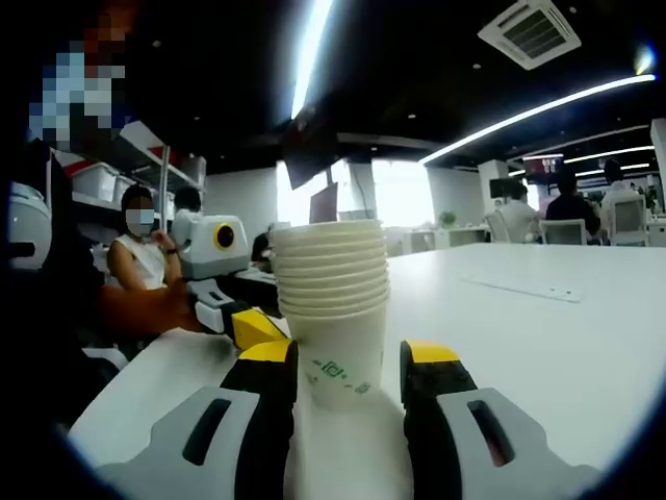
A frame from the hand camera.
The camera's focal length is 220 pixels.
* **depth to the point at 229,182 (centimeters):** 449.9
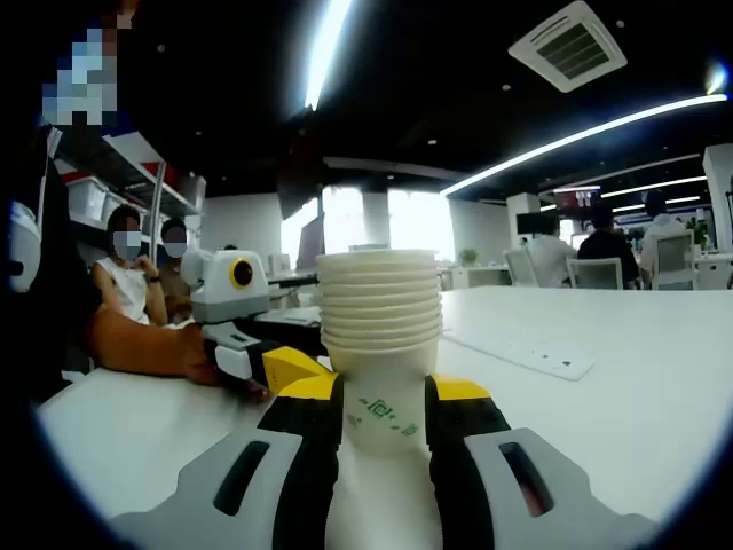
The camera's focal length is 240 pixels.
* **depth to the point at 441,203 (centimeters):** 600.9
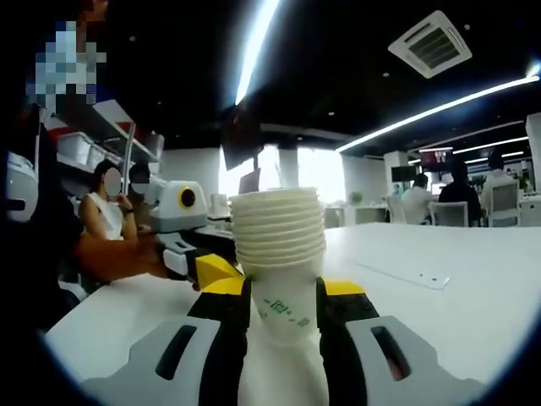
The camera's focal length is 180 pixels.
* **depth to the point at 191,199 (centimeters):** 21.2
